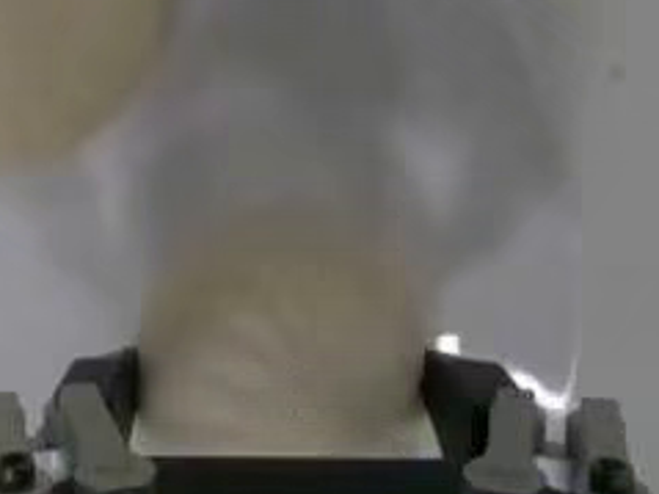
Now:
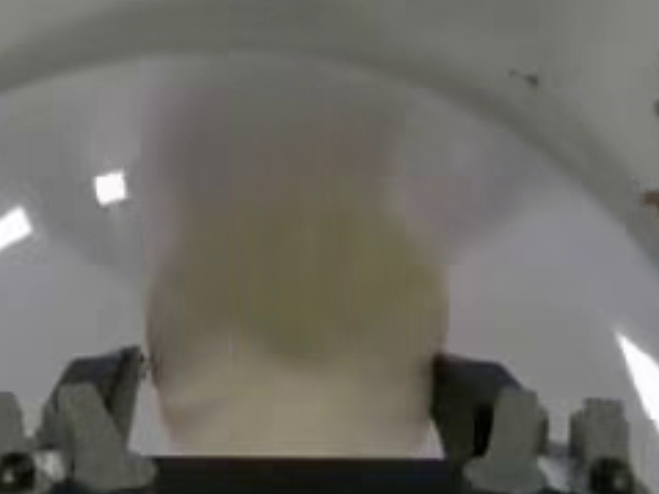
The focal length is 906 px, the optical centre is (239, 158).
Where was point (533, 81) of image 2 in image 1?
out of view
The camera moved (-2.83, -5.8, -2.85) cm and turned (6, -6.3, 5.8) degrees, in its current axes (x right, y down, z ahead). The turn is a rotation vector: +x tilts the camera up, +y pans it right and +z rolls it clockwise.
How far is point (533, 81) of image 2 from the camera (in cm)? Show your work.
In image 1: out of view, so can't triangulate
Depth by eye ≈ 28.7 cm
